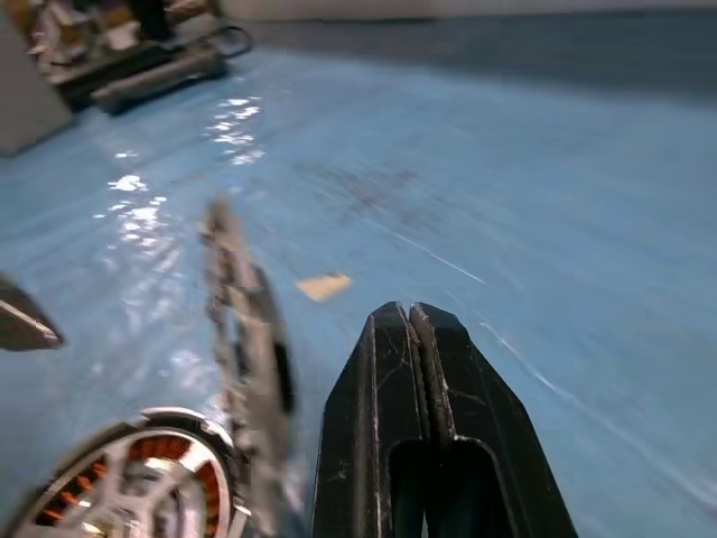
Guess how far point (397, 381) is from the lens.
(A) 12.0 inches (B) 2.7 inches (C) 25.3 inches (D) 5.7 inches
B
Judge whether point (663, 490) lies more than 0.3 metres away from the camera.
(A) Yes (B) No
B
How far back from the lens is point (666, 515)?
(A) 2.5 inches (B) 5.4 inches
B
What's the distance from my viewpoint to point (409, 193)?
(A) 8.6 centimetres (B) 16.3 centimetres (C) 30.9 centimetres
C
